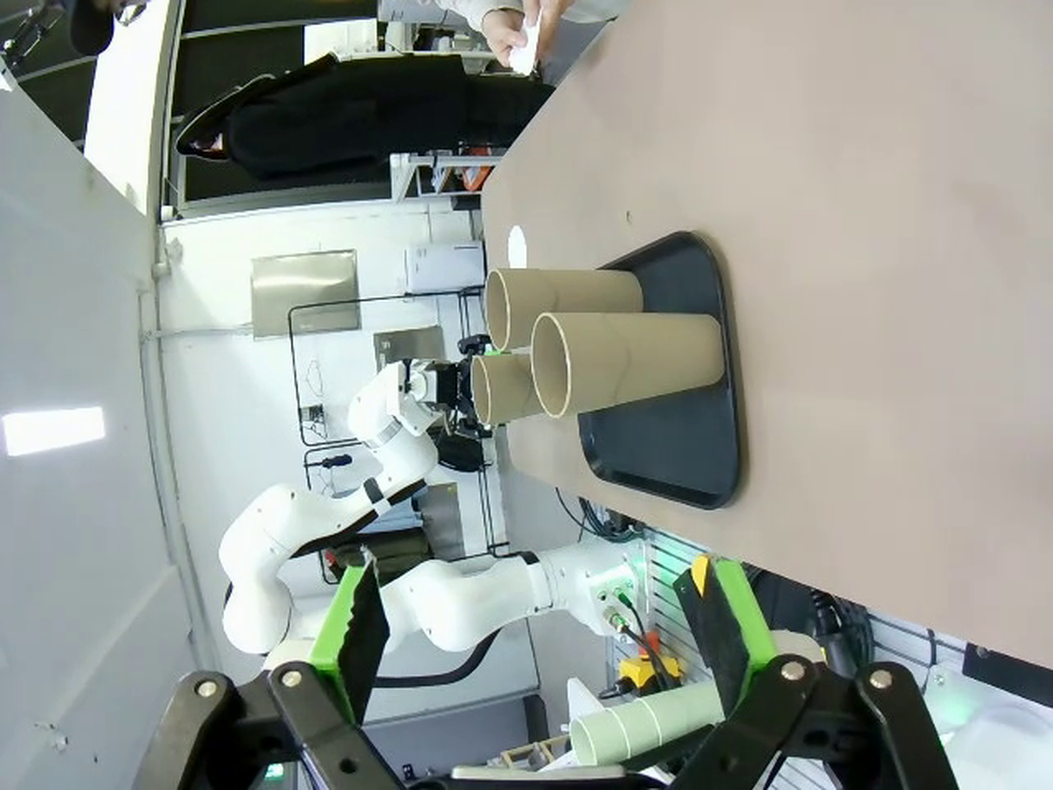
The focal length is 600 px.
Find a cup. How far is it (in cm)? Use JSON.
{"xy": [520, 295], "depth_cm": 57.1}
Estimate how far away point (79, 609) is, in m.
2.234
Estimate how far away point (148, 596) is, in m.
3.067
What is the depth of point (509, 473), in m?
4.372
